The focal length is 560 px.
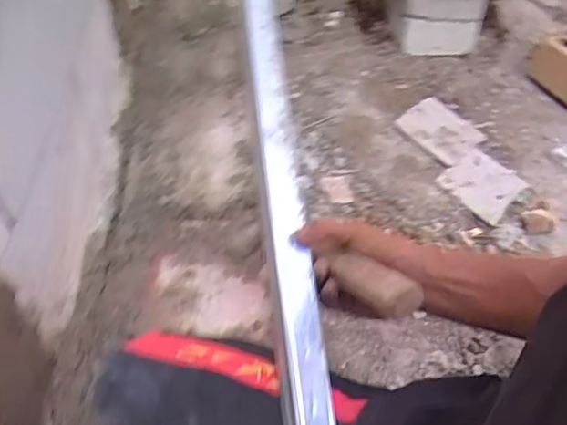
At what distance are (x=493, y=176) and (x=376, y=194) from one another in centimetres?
28.2

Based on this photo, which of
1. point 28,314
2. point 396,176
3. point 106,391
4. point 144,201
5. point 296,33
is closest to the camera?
point 106,391

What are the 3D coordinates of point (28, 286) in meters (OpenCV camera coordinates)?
(-0.323, 0.094, 0.703)

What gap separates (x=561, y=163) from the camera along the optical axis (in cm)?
126.0

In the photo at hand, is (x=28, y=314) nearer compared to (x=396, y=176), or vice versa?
(x=28, y=314)

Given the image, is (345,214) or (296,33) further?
(296,33)

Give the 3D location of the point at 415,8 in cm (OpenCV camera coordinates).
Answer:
(32.3, -50.0, 136.2)

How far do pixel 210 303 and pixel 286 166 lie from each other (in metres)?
0.41

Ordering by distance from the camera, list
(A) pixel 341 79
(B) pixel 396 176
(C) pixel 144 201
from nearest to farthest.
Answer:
(C) pixel 144 201 < (B) pixel 396 176 < (A) pixel 341 79

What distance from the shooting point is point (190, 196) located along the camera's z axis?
106.0 centimetres

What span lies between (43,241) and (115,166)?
0.857 feet

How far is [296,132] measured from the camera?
119.1 cm

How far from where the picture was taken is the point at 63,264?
855 millimetres

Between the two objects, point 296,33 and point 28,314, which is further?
point 296,33

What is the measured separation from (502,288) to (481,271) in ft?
0.07

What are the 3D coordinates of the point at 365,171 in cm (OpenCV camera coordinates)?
(17.4, -8.5, 116.9)

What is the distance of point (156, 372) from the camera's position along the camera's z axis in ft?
1.83

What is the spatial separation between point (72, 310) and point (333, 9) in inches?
46.66

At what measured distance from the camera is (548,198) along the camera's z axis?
3.813 ft

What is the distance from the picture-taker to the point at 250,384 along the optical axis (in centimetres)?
52.2

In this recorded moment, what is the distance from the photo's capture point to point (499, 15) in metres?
1.46

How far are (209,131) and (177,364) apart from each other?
26.70 inches

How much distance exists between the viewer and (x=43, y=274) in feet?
2.47
